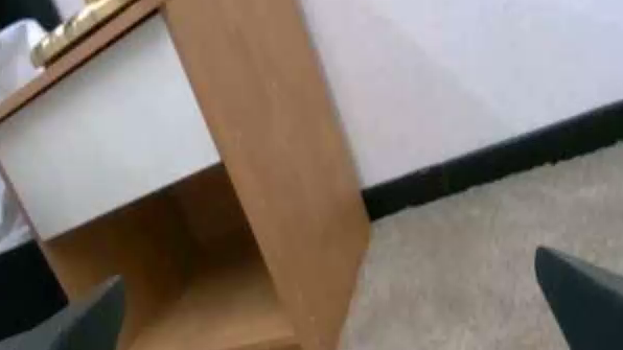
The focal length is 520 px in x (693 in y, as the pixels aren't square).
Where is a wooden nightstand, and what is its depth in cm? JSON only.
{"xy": [260, 119], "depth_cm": 68.2}
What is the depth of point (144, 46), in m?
0.580
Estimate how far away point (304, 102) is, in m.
0.789
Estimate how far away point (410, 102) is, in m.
0.846
